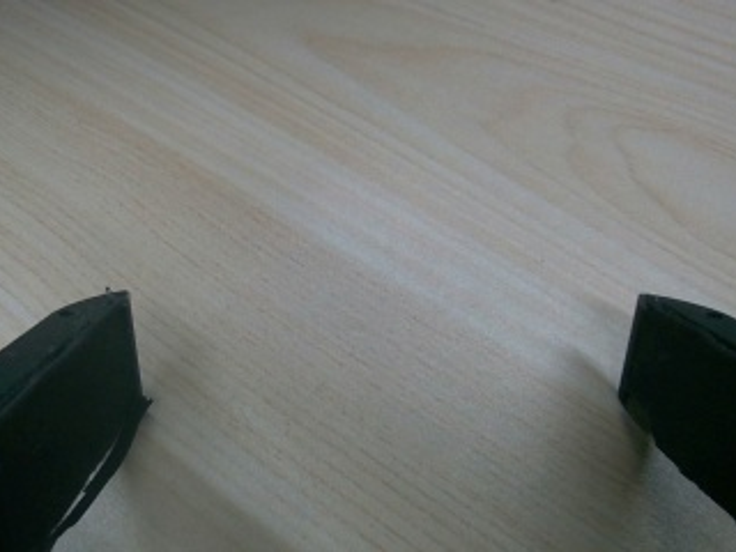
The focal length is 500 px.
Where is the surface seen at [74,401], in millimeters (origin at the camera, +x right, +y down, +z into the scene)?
(-40, 17, 65)

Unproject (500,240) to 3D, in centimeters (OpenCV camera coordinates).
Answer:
(3.0, -0.8, 11.6)

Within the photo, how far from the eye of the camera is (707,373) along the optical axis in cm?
7.0

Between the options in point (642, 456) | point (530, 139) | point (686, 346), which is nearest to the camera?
point (686, 346)

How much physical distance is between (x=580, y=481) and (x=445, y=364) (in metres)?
0.032

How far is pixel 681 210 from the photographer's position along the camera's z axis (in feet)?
0.401

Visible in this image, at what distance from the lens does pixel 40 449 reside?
0.059 m

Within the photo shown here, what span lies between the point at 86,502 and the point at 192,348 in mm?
33

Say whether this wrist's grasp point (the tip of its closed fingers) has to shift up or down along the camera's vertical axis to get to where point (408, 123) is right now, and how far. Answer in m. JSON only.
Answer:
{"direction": "up", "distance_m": 0.046}

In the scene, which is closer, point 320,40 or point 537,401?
point 537,401

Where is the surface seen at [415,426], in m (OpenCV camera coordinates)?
(0.009, 0.029, 0.096)

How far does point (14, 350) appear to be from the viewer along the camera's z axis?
6.2cm

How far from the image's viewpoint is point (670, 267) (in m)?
0.115

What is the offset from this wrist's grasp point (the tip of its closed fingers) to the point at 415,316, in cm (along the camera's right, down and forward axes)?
(0.8, 0.2, -0.7)

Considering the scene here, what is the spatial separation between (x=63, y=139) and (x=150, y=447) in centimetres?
8.3

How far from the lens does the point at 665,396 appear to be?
7.8 centimetres

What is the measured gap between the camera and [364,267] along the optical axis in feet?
0.363

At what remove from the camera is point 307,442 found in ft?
0.305

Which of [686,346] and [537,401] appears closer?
[686,346]

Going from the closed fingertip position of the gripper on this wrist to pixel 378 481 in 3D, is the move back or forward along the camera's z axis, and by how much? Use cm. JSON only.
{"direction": "back", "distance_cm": 2.2}

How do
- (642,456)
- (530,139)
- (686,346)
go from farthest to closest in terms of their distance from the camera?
(530,139) → (642,456) → (686,346)

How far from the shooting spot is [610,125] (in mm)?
134

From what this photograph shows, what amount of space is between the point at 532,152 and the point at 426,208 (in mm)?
33

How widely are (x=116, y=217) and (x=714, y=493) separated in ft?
0.400

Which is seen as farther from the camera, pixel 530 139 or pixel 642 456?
pixel 530 139

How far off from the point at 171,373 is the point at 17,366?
0.129 ft

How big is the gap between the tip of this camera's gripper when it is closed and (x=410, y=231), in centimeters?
1.9
